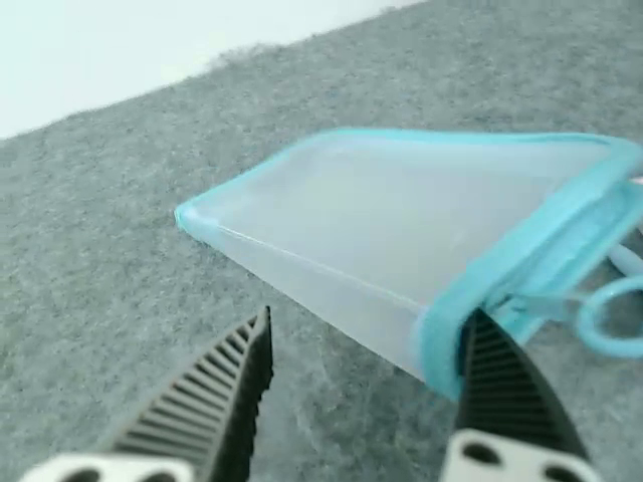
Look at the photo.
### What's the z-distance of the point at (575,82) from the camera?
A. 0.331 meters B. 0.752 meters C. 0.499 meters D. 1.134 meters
A

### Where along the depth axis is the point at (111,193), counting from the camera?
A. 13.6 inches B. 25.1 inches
A

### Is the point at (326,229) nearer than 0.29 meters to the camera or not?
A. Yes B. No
A

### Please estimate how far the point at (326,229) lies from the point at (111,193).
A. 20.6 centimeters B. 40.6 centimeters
A

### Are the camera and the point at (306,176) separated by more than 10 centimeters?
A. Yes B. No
A

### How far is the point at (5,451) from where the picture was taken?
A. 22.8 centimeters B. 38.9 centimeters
A

